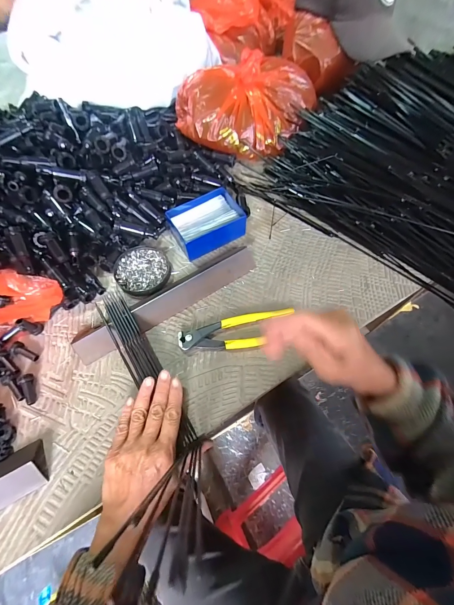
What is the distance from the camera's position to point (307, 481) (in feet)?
1.625

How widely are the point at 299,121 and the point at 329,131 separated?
6.3cm

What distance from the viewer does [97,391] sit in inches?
14.37

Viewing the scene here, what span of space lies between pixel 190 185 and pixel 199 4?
0.500 m

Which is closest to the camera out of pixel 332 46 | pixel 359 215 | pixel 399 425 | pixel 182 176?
pixel 399 425

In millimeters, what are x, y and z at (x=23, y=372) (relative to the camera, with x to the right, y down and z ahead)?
(-275, 94, 379)

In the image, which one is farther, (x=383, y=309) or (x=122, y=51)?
(x=122, y=51)

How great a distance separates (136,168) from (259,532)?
3.629 ft

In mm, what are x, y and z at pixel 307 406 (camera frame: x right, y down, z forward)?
(149, 193, 517)

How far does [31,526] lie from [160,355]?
0.731 feet

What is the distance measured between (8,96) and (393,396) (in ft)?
3.364

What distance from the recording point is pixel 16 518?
0.305m

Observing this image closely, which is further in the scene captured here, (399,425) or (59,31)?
(59,31)

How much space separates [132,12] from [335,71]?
41.6cm

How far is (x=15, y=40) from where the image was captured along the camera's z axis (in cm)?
54.3

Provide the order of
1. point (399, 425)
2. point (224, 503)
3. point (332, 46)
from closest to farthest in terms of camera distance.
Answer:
1. point (399, 425)
2. point (332, 46)
3. point (224, 503)

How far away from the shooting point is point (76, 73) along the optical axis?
591mm

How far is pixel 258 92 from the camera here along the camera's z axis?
0.526 metres

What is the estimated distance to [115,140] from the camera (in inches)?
18.39

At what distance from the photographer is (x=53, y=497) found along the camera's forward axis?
1.027 feet

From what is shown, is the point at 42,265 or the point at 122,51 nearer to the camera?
the point at 42,265

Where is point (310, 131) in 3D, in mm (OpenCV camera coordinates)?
(158, -324, 529)

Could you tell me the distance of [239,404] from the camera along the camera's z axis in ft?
1.151
